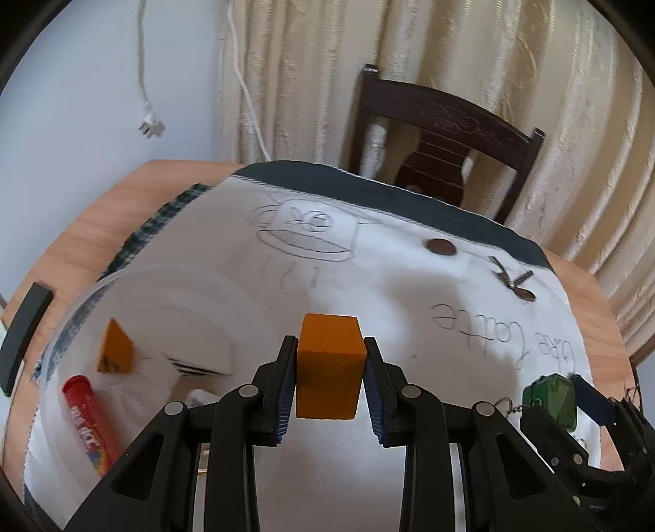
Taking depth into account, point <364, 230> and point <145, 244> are 0.278 meters apart.
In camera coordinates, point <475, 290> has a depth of 0.270 meters.
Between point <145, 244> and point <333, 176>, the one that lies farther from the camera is point <333, 176>.
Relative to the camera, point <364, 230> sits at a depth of 0.314 meters.
